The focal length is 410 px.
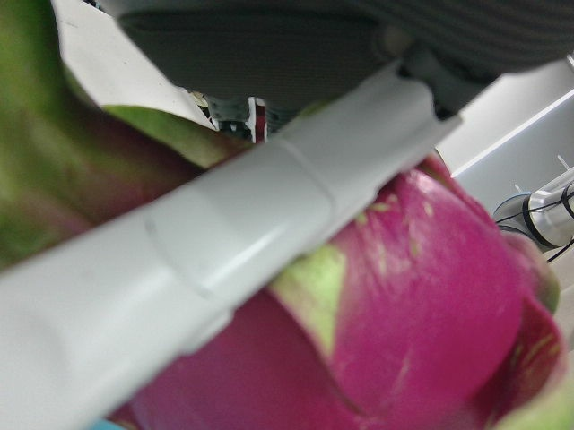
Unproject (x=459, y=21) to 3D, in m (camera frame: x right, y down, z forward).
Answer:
(0.028, -0.031, 0.068)

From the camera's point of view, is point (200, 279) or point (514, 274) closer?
point (200, 279)

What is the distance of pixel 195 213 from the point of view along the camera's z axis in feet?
0.220

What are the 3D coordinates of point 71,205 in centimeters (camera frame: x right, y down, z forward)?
(-4.3, -0.2, 8.2)

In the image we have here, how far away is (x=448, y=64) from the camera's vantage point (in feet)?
0.257

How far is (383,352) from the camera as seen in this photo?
3.29 inches

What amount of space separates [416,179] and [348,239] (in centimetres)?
2.2

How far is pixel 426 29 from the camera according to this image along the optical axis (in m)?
0.070

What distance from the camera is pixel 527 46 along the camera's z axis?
7.0cm

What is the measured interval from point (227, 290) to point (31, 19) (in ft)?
0.206

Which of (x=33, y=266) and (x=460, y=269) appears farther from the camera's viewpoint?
(x=460, y=269)

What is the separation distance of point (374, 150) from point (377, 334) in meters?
0.037

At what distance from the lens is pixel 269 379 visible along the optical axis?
84 mm

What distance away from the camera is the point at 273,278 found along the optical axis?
0.078 metres

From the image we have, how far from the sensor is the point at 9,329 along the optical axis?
0.057 m

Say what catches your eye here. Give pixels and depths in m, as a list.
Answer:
- blurred green scale [31, 133]: 0.080 m
- dragon fruit [430, 313]: 0.088 m

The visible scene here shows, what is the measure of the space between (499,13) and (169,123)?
0.070 metres
